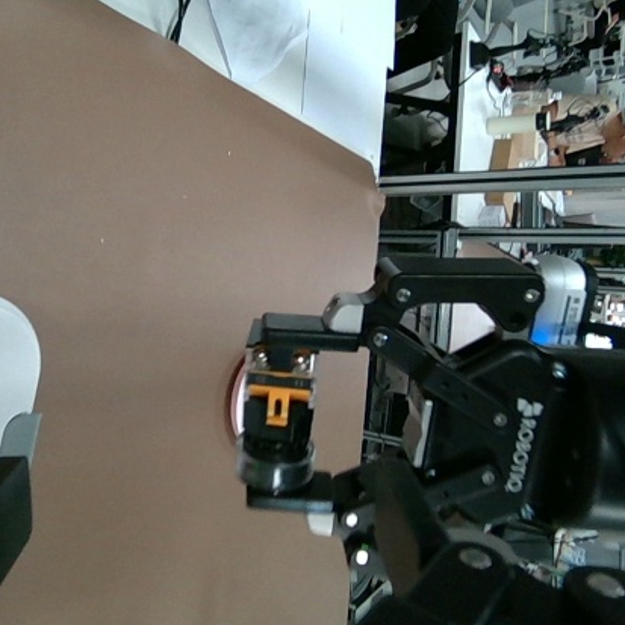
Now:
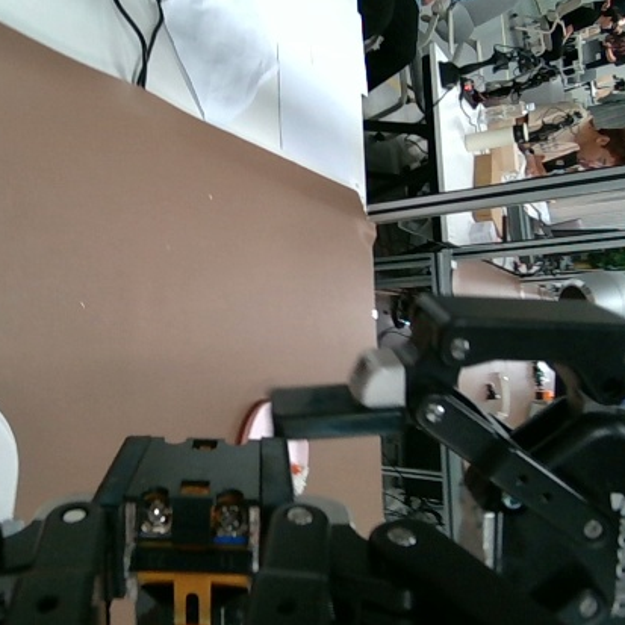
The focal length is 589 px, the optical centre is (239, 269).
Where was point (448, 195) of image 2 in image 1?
[461, 176]
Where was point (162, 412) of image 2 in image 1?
[165, 346]
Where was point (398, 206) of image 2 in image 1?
[410, 181]
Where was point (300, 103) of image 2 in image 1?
[325, 71]
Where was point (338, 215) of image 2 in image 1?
[350, 184]
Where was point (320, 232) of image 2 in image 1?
[330, 198]
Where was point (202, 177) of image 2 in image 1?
[223, 134]
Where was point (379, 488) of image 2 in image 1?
[358, 444]
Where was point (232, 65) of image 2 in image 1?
[263, 28]
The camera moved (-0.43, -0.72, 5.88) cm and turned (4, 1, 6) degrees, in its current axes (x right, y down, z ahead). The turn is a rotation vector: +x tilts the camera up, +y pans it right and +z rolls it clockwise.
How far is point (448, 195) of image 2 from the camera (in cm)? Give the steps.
In image 1: (461, 176)
Lens distortion: small
Corrected for the turn = (461, 176) rotated by (-4, -1, -6) degrees = (439, 196)
Parallax in x = 439 - 448 = -9 px, too small to triangulate
Depth ≈ 122.9 cm
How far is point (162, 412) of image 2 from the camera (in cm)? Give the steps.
In image 1: (165, 346)
Lens distortion: small
Corrected for the turn = (165, 346) rotated by (-4, -1, -6) degrees = (164, 396)
Parallax in y = 396 - 412 = -16 px
Pixels from centre = 396 - 269 = 127 px
Depth = (focal length · move down - pixels from centre · move ahead) / parallax = (589 · (-0.72) - 127 · 5.88) / (-16) = (-424.08 - 746.76) / (-16) = -1170.84 / (-16) = 73.2 cm
